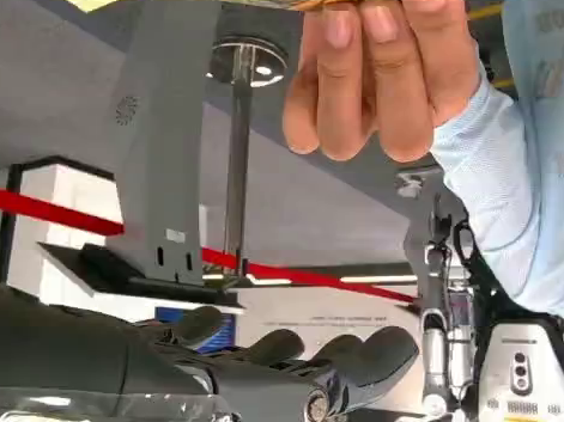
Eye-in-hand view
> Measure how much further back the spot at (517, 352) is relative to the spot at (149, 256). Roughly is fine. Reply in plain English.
The spot at (517, 352) sits deeper in the scene than the spot at (149, 256), by 0.4 m.
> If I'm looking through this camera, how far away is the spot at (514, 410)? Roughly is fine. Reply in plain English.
Seen from the camera, the spot at (514, 410) lies at a depth of 1.6 m.
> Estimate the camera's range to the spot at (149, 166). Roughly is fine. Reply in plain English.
In camera coordinates, the spot at (149, 166) has a depth of 1.3 m.
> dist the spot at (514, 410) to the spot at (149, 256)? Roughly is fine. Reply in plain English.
As the crow flies, the spot at (514, 410) to the spot at (149, 256) is 1.2 m.
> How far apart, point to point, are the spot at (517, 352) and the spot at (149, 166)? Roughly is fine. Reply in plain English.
The actual distance between the spot at (517, 352) and the spot at (149, 166) is close to 1.3 m.
